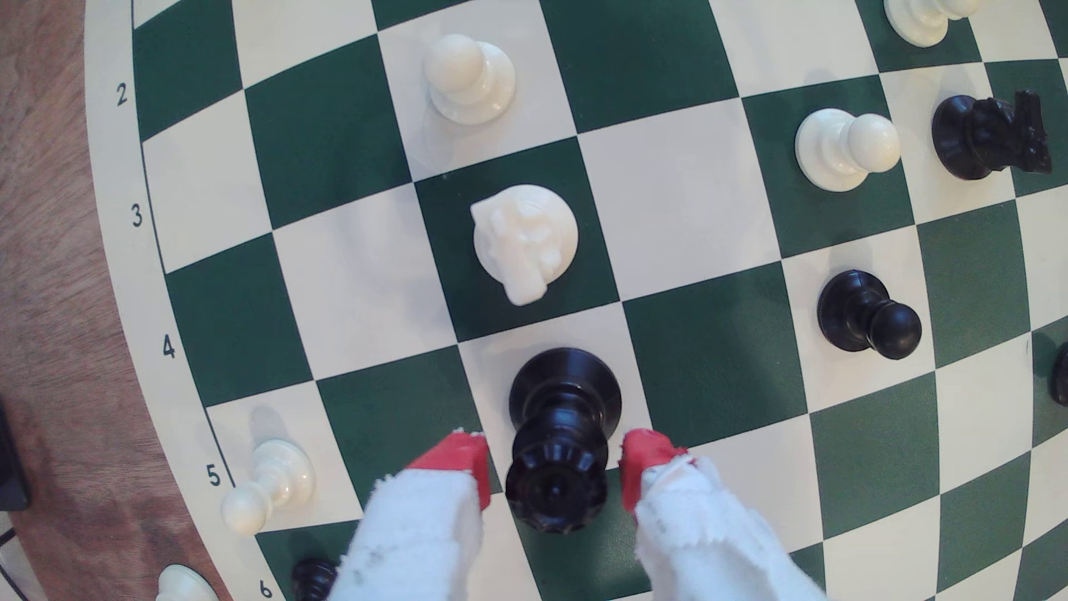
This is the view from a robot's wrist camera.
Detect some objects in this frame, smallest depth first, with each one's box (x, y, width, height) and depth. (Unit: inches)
1. white chess pawn: [424, 34, 92, 91]; 4.6 in
2. black chess pawn: [932, 90, 120, 90]; 4.9 in
3. white chess pawn: [795, 109, 106, 83]; 5.1 in
4. black chess pawn: [817, 270, 105, 89]; 5.4 in
5. green and white chessboard: [86, 0, 982, 601]; 5.7 in
6. white chess pawn: [221, 439, 94, 97]; 5.8 in

